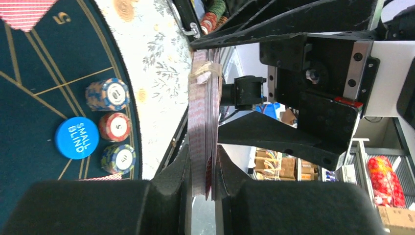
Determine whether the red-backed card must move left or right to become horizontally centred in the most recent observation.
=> right
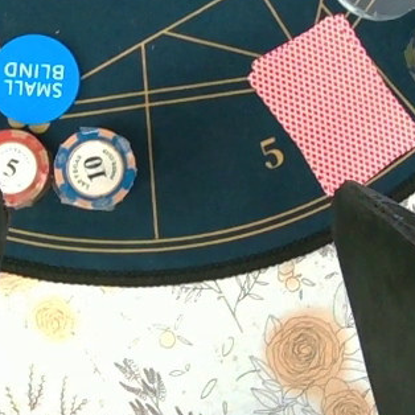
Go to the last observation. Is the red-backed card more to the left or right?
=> right
